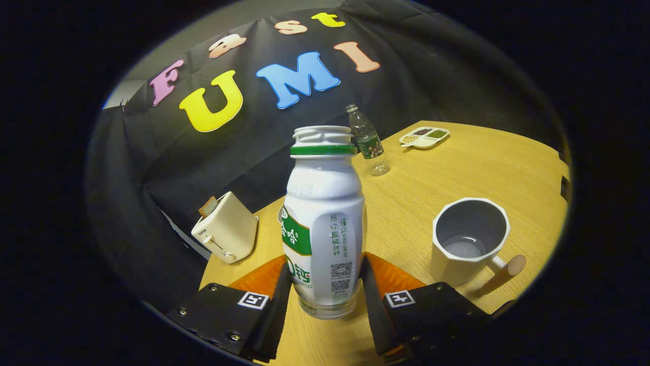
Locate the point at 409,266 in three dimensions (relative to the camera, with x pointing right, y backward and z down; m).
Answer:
(0.105, -0.181, 0.117)

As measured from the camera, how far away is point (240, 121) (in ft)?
1.861

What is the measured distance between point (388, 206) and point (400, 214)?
0.038 m

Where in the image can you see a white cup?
(469, 239)

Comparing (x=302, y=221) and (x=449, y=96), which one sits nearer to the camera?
(x=302, y=221)

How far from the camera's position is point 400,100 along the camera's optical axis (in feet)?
2.514

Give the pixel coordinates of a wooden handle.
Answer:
(502, 275)

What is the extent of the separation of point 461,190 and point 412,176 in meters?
0.138

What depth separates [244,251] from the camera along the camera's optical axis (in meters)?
0.348

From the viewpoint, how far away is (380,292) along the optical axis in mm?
75

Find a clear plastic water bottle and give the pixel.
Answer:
[367,143]

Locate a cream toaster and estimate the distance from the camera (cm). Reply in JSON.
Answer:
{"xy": [225, 234], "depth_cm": 32.5}

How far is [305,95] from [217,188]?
2.007 ft

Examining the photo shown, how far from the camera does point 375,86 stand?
0.698 m

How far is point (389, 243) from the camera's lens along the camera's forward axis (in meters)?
0.235

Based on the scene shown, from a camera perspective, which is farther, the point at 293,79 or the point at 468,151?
the point at 293,79

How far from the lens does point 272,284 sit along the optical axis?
8.5cm

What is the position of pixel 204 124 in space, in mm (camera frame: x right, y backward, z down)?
(-538, -507, -322)

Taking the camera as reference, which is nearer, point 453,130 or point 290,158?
point 453,130

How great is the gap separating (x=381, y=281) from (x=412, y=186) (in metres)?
0.294

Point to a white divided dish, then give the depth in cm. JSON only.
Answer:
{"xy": [424, 138], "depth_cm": 48.5}

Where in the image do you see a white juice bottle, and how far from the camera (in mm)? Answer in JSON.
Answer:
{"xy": [325, 218], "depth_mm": 84}

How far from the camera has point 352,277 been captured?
3.88 inches
